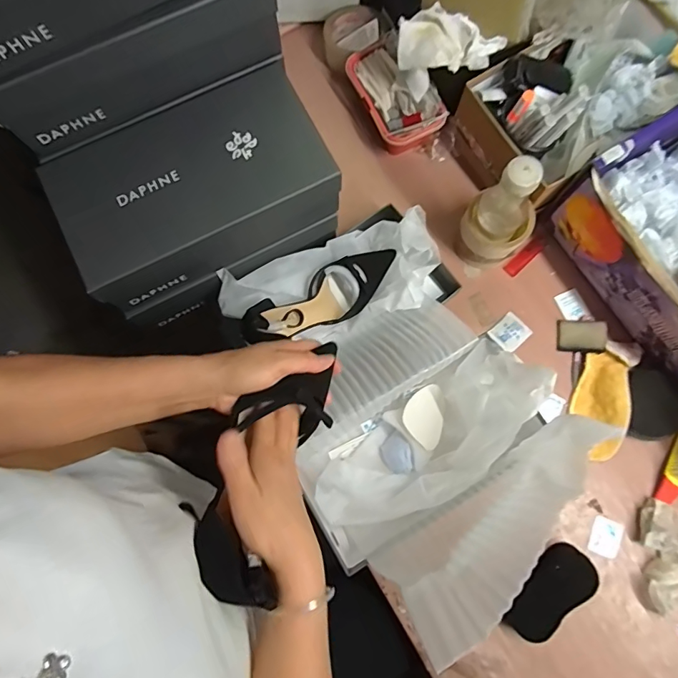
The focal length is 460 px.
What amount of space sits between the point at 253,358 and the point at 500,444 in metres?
0.296

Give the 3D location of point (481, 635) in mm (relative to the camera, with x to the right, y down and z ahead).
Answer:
(107, 223, 344)

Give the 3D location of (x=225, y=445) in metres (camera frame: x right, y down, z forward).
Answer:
(-0.088, 0.083, 0.353)

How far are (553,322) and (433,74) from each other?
387 mm

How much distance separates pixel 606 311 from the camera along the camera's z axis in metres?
0.661

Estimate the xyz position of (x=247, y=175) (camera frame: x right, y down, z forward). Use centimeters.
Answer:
(-10.1, -18.1, 50.5)

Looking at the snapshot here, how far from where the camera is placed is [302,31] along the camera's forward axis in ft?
2.463

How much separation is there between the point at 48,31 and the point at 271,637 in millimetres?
533

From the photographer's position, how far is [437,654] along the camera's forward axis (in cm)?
35.1

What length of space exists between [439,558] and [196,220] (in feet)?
1.462

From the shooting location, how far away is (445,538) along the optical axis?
0.499 m

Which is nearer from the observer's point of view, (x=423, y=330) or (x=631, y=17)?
(x=423, y=330)

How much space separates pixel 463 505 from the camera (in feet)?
1.710

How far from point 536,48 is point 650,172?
0.762ft

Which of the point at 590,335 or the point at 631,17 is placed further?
the point at 631,17

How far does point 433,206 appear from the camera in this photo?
0.716 meters

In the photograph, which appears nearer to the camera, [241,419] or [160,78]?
[241,419]

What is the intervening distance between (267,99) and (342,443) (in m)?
0.432

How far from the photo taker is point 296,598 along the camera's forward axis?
33.9cm

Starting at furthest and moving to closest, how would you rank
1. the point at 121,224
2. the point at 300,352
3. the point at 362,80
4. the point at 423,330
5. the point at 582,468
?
the point at 362,80 > the point at 423,330 > the point at 121,224 > the point at 300,352 > the point at 582,468

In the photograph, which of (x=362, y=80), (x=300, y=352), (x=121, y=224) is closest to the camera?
(x=300, y=352)

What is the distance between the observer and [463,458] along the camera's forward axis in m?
0.555

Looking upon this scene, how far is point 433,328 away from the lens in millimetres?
594
